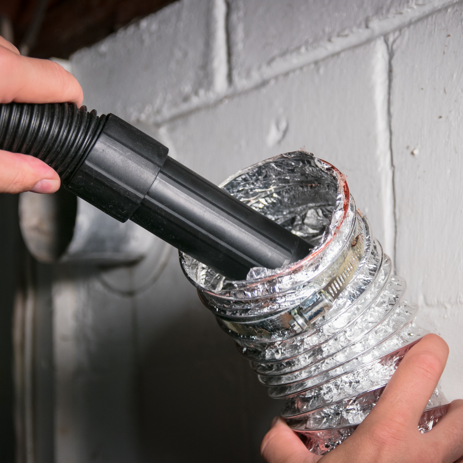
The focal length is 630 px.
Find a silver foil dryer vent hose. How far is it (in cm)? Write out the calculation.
Pixel: (317, 304)
Endpoints: (272, 158), (351, 431)
Span in pixels = √((351 - 272)² + (431 - 158)²) = 284 px
True span ≈ 16.1 cm
Depth = focal length × true span / span in pixels = 630 × 16.1 / 284 = 35.7 cm
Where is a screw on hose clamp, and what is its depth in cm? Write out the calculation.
Pixel: (311, 311)
Endpoints: (291, 327), (329, 294)
Span in pixels = √((329 - 291)² + (327 - 294)²) = 50 px
True span ≈ 2.8 cm
Depth = focal length × true span / span in pixels = 630 × 2.8 / 50 = 35.3 cm
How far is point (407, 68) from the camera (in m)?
0.435
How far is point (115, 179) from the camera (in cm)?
33.0
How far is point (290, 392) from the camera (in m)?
0.368
